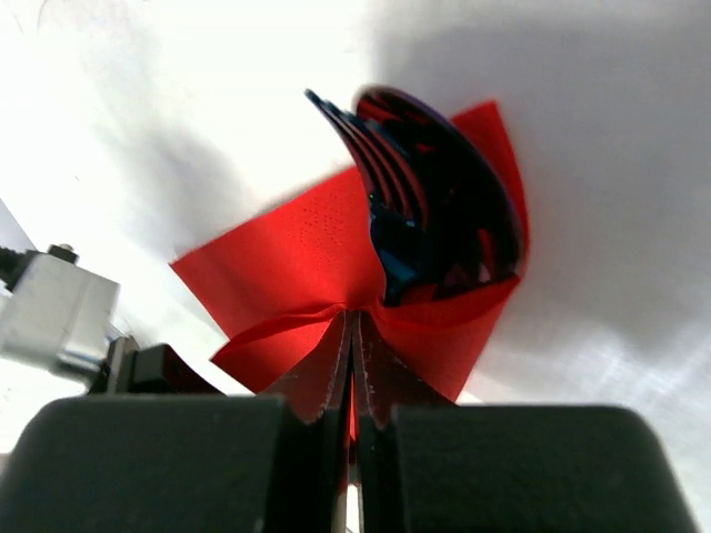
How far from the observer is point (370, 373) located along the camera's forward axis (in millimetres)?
90

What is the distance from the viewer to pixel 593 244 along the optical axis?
0.304ft

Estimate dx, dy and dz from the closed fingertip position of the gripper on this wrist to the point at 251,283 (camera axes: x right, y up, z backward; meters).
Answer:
(-0.046, 0.010, -0.049)

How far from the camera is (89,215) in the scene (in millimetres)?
293

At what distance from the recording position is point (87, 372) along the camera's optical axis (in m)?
0.15

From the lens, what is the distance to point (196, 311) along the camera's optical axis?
276mm

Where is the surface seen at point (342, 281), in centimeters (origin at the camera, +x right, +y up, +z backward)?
(-0.4, -0.5, -15.9)

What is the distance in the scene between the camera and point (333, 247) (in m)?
0.15

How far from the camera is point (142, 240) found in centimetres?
25.8

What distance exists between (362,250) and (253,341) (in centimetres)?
9.1

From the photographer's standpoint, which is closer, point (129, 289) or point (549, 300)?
point (549, 300)

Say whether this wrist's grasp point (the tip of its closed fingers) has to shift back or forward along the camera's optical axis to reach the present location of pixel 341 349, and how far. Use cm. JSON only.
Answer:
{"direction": "back", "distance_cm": 4.3}

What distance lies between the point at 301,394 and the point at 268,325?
0.427 ft

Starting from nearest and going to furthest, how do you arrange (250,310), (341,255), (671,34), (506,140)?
(671,34), (506,140), (341,255), (250,310)

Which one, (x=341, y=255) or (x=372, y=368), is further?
(x=341, y=255)

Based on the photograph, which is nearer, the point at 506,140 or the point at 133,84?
the point at 506,140

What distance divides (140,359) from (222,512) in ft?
0.52

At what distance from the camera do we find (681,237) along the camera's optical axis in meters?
0.08

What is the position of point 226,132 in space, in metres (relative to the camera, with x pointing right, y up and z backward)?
(-0.044, 0.047, -0.148)

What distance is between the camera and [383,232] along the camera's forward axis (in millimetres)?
130

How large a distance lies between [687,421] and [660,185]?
7.1 cm

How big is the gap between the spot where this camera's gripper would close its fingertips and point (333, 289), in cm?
1.9

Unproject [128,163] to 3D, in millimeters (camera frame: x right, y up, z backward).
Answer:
(-111, 51, -210)

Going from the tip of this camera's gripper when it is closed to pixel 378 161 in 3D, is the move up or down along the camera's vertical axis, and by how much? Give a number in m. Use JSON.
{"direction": "up", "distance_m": 0.046}

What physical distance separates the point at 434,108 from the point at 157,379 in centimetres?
13.4

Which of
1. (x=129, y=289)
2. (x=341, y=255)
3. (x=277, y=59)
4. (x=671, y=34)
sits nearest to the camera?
(x=671, y=34)

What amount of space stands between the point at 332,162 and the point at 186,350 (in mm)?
268
